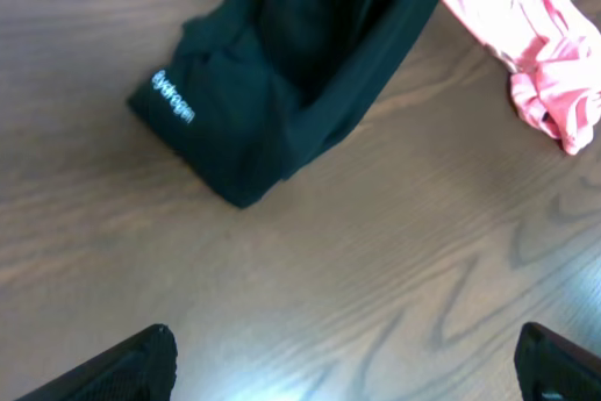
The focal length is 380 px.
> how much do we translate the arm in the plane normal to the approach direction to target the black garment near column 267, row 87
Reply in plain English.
Slide 6.2 centimeters left and 2.3 centimeters up.
